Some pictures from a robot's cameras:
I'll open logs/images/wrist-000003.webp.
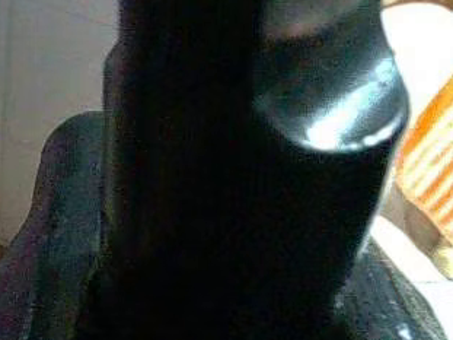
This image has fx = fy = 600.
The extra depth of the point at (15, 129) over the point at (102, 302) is 73 cm.
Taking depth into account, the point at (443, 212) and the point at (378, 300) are 124 cm apart.
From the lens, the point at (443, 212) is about 124 cm away.
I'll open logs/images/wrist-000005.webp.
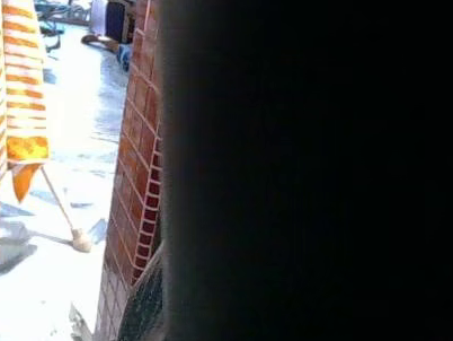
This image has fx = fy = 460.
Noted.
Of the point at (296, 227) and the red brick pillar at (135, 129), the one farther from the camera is the red brick pillar at (135, 129).
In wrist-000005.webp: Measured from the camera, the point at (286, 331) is 6 cm away.
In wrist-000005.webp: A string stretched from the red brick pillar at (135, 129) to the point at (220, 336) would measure 55 cm.
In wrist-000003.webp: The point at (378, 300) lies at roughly 7 cm from the camera.
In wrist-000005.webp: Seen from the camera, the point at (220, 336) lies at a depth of 7 cm.
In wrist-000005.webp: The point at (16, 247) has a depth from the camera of 133 cm.
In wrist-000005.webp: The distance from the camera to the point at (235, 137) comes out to 6 cm.
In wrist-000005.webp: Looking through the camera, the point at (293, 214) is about 6 cm away.
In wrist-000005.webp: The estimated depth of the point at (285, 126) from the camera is 6 cm.
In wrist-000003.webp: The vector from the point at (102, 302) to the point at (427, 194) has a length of 125 cm.
